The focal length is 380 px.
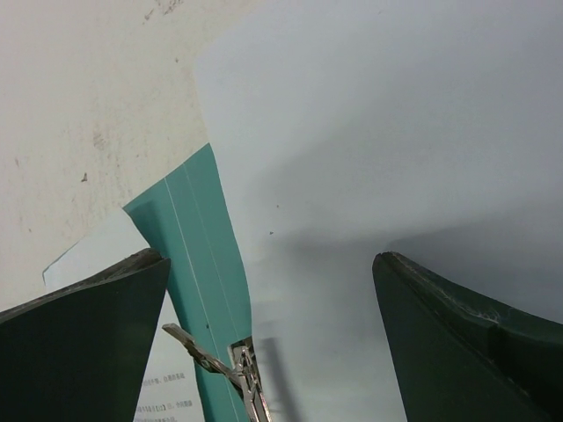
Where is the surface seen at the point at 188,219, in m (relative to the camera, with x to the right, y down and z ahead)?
(-0.055, 0.005, 0.227)

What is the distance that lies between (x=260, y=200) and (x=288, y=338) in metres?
0.069

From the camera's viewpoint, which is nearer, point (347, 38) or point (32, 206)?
point (347, 38)

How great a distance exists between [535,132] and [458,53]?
0.120ft

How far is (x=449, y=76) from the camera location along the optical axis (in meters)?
0.132

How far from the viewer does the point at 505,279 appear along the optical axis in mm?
126

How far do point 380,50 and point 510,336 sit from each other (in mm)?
116

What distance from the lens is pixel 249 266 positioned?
0.199m

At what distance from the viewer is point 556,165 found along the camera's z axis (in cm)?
11.6

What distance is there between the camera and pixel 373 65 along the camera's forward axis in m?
0.149

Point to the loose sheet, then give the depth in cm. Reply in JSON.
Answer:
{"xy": [435, 132], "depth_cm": 13.7}

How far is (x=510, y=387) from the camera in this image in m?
0.065

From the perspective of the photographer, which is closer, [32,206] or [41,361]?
[41,361]

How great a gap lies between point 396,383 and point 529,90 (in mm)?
117

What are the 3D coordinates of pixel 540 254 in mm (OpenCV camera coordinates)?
(82, 14, 120)

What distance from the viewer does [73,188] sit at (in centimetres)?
32.0

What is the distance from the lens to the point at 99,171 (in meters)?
0.290

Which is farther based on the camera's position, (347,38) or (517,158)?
(347,38)
